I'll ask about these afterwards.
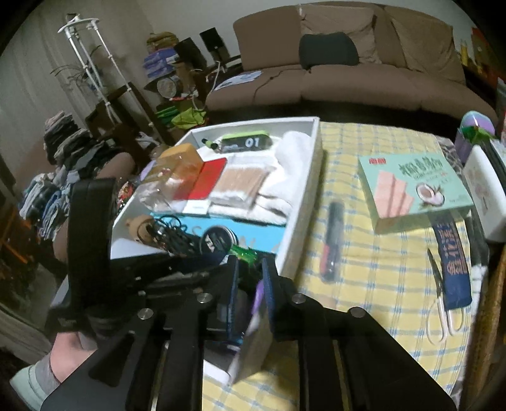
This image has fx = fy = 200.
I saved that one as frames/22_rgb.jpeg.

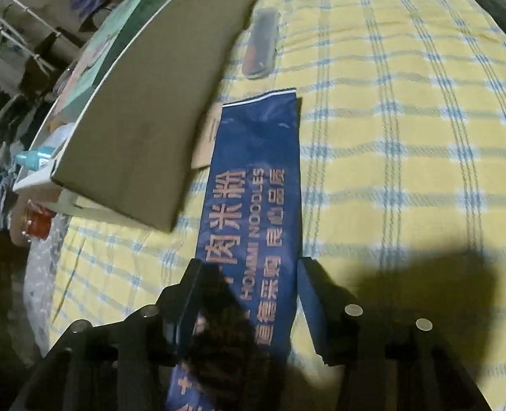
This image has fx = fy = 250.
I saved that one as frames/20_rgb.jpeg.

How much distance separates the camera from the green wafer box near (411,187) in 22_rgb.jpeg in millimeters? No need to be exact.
around 216 millimetres
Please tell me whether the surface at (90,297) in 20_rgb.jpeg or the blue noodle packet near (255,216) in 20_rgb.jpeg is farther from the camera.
the surface at (90,297) in 20_rgb.jpeg
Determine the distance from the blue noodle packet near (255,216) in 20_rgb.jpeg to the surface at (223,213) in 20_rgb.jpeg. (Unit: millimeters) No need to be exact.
around 18 millimetres
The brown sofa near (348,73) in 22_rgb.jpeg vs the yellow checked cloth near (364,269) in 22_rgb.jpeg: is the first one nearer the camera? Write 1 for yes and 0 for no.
0
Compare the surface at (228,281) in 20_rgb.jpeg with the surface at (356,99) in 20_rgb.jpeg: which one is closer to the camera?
the surface at (228,281) in 20_rgb.jpeg
